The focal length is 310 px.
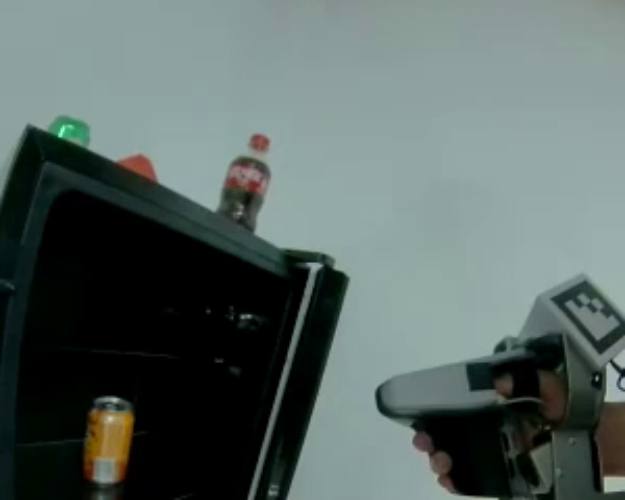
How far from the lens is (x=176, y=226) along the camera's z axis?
0.294 metres

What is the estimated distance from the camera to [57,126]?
0.392m

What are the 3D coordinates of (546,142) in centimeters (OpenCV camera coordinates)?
(61.8, -32.1, 76.6)

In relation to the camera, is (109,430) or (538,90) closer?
(109,430)

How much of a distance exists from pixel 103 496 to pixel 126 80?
76.6cm

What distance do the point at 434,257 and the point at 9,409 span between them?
81.7 centimetres

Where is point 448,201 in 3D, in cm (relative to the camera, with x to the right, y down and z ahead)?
(34.5, -13.5, 80.0)

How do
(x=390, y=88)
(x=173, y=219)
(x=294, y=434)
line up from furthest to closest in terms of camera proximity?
(x=390, y=88), (x=294, y=434), (x=173, y=219)

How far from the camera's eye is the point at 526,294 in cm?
66.9

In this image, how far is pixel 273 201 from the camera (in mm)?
981

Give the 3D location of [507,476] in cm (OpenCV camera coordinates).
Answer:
(14.1, 14.6, 16.1)

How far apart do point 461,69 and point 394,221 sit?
21.64 inches

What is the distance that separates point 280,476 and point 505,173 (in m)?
0.865

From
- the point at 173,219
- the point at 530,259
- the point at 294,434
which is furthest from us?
the point at 530,259

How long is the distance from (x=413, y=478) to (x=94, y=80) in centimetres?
110.6

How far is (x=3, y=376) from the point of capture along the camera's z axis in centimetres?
15.9

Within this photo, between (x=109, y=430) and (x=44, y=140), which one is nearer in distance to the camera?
(x=44, y=140)

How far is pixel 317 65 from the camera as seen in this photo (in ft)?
3.596

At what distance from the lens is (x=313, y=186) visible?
95.0 centimetres

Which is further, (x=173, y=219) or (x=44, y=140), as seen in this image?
(x=173, y=219)

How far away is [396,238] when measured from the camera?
2.675 ft

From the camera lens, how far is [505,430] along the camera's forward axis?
16.8 centimetres

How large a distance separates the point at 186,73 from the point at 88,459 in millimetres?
850
